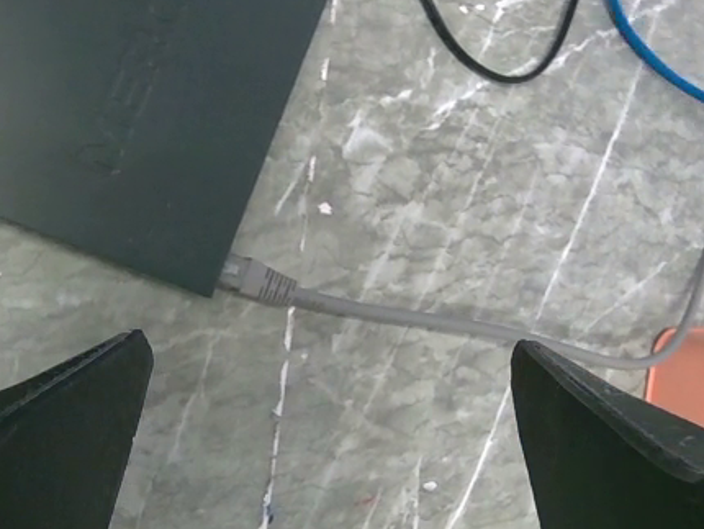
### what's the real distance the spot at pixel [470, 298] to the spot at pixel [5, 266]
20.1 cm

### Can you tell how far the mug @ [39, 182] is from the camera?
I don't see any mug in this image.

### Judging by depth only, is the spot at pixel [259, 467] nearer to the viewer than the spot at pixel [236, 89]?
No

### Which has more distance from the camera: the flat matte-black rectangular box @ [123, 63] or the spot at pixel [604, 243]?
The spot at pixel [604, 243]

